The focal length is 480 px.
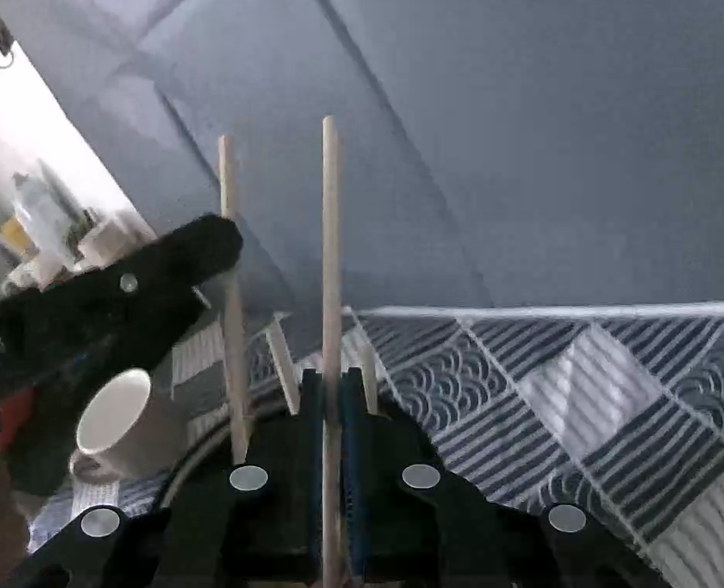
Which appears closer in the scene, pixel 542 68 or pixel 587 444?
pixel 542 68

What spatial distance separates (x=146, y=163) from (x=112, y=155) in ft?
0.193

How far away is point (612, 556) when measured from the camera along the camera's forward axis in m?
0.060

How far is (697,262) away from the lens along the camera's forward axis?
0.248 metres

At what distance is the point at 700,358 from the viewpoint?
252mm

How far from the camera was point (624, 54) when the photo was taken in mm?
185

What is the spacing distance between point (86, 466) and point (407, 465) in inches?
17.03

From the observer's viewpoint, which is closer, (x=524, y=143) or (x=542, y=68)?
(x=542, y=68)

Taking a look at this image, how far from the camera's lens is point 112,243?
52.9 cm

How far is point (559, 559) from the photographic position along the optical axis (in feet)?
0.202

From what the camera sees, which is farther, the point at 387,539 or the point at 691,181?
the point at 691,181

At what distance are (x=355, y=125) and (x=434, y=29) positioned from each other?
0.089m

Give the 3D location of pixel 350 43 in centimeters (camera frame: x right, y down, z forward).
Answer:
(-0.5, -14.4, 24.8)

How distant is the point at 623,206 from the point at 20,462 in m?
0.624

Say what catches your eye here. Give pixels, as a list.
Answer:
- white mug (125, 422)

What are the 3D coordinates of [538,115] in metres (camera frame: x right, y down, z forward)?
(0.098, -0.094, 0.234)

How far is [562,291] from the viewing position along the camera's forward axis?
32.4 centimetres

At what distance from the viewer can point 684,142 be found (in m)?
0.201
